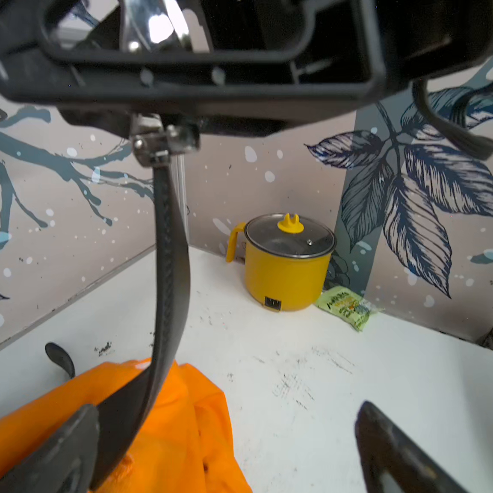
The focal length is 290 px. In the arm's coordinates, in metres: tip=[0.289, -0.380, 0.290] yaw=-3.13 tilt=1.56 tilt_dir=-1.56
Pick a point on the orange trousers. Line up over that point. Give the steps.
Orange trousers: pixel (179, 473)
Where the gripper would land: (224, 413)
Error right in the picture ≈ -0.041 m
Error up in the picture ≈ 0.085 m, after correcting for the viewing angle (in raw pixels, the point is below the landing spot)
Picture right, in the arm's axes = (cos(yaw), sin(yaw)) = (cos(-3.13), sin(-3.13)) = (-1.000, -0.012)
Picture up, in the arm's axes = (-sin(yaw), cos(yaw)) = (0.012, -1.000)
Move = error right · picture right + error up · picture up = -0.041 · (-1.000, -0.012) + 0.085 · (0.012, -1.000) = (0.042, -0.085) m
Target = tip + move = (0.289, -0.380) + (0.042, -0.085) = (0.331, -0.465) m
Distance to move = √(0.042² + (-0.085)²) = 0.095 m
Lined up before the move (within 0.02 m)? 0.095 ≥ 0.02, so no
